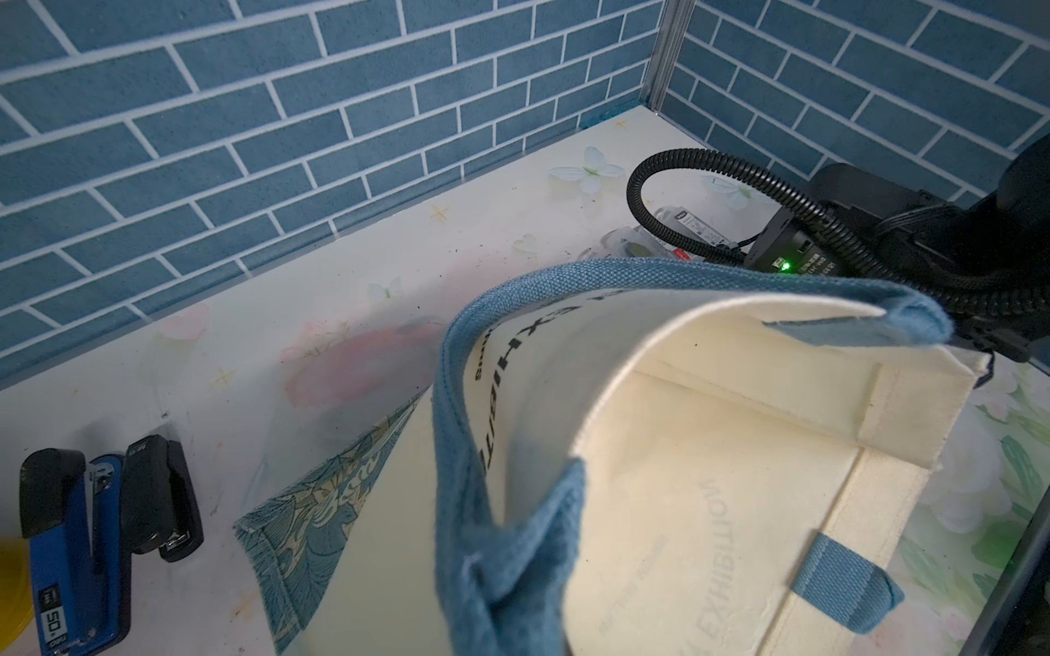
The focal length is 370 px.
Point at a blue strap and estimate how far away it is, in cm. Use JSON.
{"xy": [840, 581], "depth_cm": 19.1}
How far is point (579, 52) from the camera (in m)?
0.584
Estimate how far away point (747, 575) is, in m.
0.202
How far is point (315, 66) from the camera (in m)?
0.393
